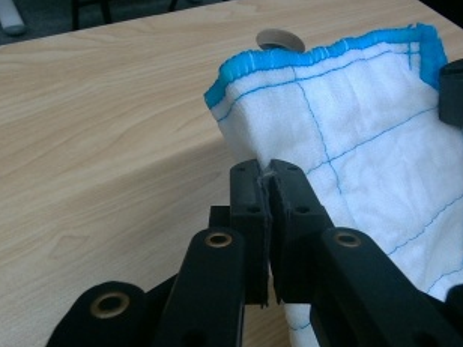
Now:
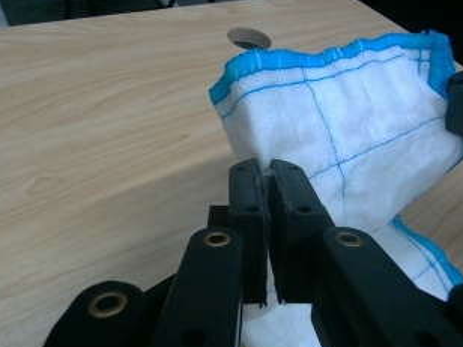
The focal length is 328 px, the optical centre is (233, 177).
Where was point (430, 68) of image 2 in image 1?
moved
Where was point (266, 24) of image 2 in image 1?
[299, 24]
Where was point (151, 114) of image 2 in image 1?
[179, 148]
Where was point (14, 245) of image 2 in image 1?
[40, 326]
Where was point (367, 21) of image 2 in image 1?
[409, 13]
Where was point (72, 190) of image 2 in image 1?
[99, 250]
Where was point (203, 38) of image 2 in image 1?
[230, 45]
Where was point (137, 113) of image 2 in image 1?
[164, 147]
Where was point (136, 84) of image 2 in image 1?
[160, 110]
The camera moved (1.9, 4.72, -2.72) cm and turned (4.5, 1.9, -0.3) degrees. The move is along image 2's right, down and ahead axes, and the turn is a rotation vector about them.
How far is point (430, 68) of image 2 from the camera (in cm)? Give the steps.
In image 1: it moved, so can't triangulate
Depth ≈ 15.2 cm
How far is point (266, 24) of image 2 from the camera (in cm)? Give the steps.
In image 1: (299, 24)
Lens distortion: small
With the camera's turn undone = (299, 24) rotated by (-4.5, -1.9, 0.3) degrees = (287, 55)
Disparity in y = 55 − 24 = 31 px
Pixels from centre = 55 − 177 = -122 px
Depth = (focal length × move down − pixels from centre × move ahead) ÷ disparity = (328 × 4.72 − (-122) × (-2.72)) ÷ 31 = (1548.16 − 331.84) ÷ 31 = 1216.32 ÷ 31 = 39.2 cm
